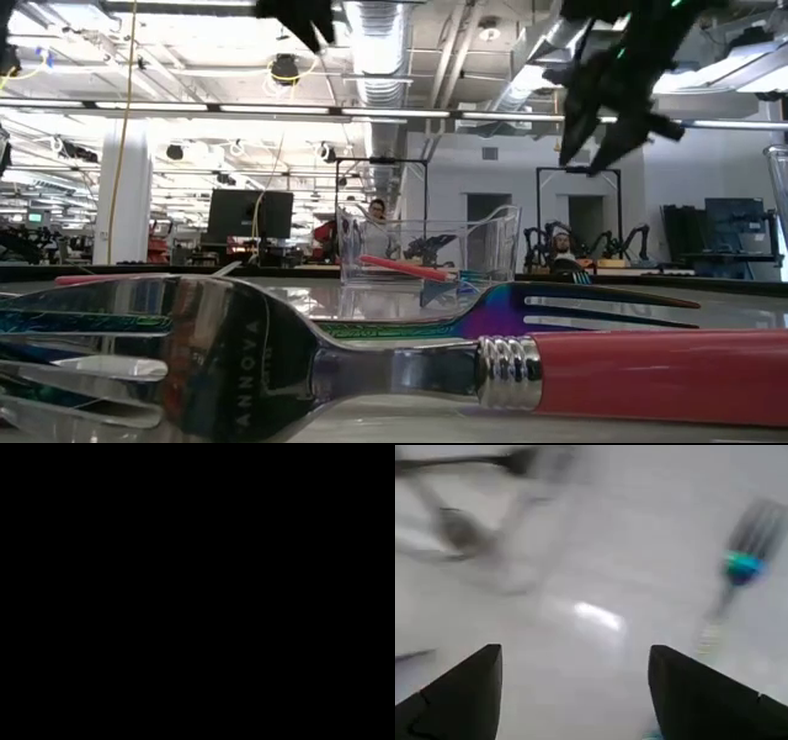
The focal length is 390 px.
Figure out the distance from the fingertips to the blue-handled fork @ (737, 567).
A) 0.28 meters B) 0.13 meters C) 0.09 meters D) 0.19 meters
D) 0.19 meters
